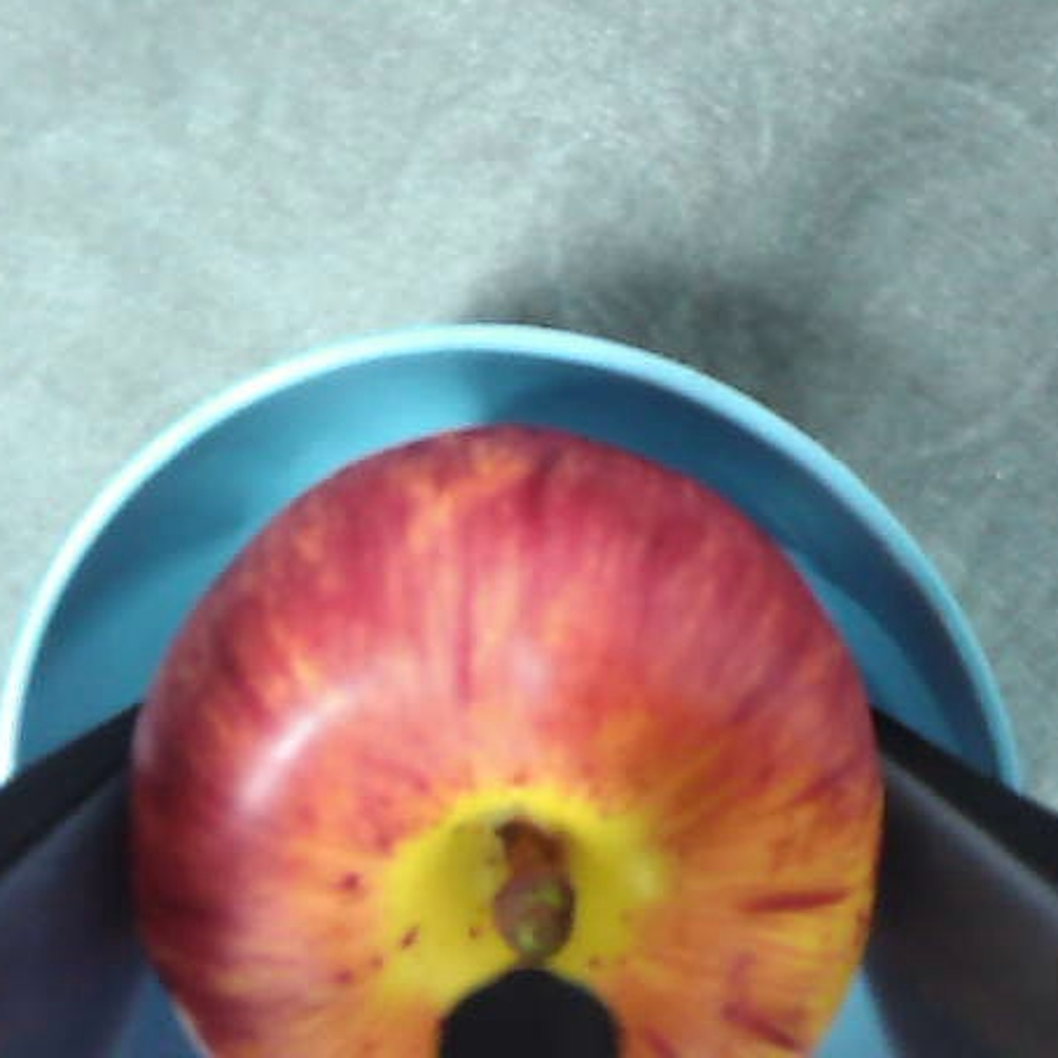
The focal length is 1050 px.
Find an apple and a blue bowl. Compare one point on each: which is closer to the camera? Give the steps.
Apple: at (507, 708), depth ≈ 8.1 cm
Blue bowl: at (211, 479), depth ≈ 13.4 cm
Compare the depths: 8.1 < 13.4
Answer: apple
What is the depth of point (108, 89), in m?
0.177
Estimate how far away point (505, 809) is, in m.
0.082
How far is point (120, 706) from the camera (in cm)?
14.5
